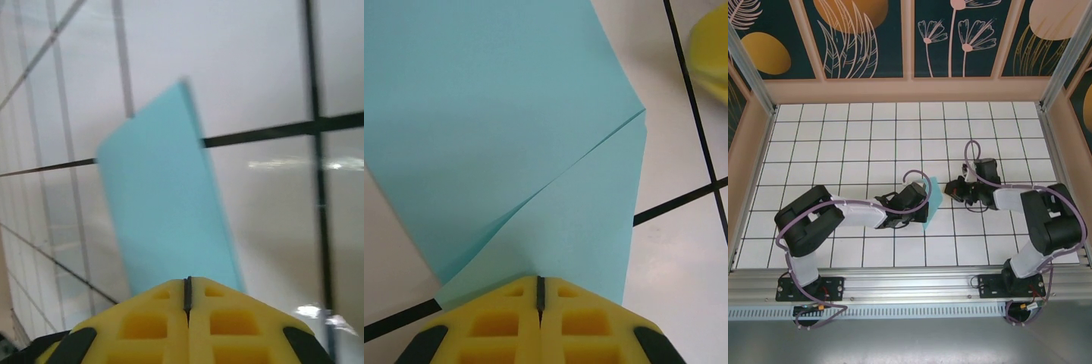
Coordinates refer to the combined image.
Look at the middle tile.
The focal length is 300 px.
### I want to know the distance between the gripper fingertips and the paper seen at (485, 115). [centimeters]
5.9

